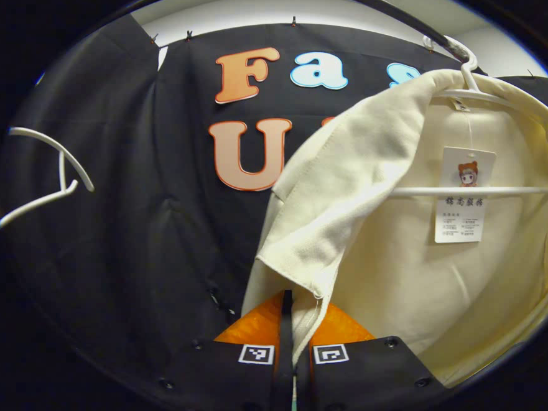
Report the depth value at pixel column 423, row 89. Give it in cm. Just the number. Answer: 9.1
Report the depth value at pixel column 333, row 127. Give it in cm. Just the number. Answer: 14.6
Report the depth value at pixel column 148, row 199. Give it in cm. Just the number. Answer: 80.1
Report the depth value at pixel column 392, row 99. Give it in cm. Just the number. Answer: 10.4
